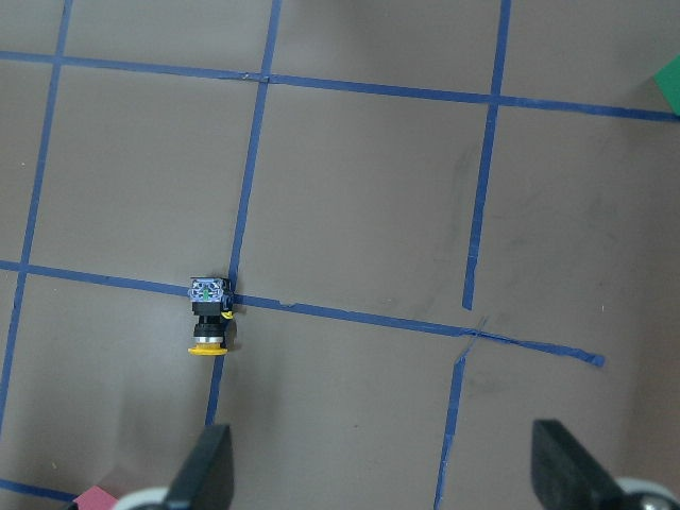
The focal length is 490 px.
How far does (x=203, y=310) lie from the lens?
0.490 m

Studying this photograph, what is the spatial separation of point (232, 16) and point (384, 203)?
26.3 centimetres

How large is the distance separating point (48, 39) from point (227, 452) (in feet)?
1.942

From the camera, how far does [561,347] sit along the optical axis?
0.481m

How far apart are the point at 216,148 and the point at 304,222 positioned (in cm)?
12.6

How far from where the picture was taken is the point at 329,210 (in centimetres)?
51.2

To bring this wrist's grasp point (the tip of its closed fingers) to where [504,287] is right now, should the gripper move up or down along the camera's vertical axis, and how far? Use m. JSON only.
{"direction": "up", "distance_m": 0.027}

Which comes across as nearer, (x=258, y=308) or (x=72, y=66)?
(x=258, y=308)

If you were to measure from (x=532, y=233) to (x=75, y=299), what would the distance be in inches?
19.13

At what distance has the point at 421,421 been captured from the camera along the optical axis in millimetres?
492

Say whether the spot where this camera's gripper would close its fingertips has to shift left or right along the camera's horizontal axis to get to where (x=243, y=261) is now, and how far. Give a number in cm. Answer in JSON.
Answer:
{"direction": "left", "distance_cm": 11.5}

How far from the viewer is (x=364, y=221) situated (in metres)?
0.507

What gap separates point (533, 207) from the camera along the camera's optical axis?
0.490 meters

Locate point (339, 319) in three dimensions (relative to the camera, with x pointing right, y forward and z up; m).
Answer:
(-0.002, 0.505, -0.064)

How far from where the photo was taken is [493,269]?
0.491 metres

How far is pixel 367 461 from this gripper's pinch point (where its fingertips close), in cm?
36.6

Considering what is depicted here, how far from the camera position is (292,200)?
0.516 metres

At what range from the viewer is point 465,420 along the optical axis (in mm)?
487

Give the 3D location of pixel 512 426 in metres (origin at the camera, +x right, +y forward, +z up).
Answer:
(0.167, 0.482, -0.166)

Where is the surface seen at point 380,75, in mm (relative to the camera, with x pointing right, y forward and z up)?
(41, 512, 188)

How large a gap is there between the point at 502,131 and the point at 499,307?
177mm

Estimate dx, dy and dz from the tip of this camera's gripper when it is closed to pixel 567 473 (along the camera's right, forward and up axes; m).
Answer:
(0.044, -0.038, 0.004)

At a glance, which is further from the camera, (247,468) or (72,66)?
(72,66)

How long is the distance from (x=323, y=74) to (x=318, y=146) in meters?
0.076

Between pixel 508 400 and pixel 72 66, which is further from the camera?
pixel 72 66
